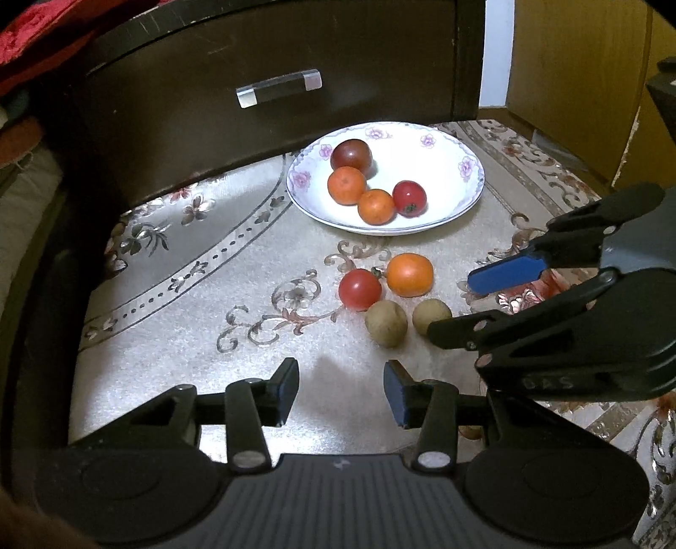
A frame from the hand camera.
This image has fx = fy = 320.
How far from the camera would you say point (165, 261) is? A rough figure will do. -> It's 0.27 metres away.
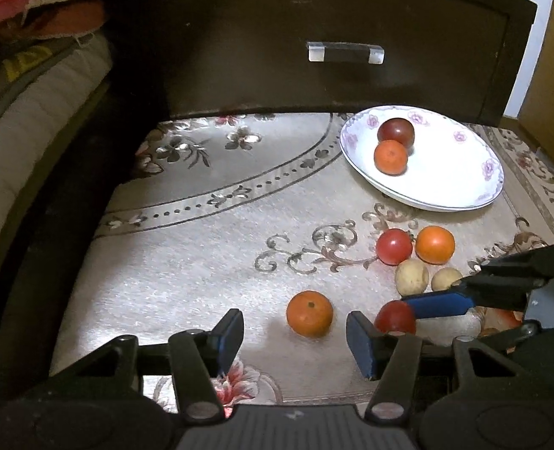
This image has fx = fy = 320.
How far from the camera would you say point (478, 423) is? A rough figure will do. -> It's 0.04 metres away.
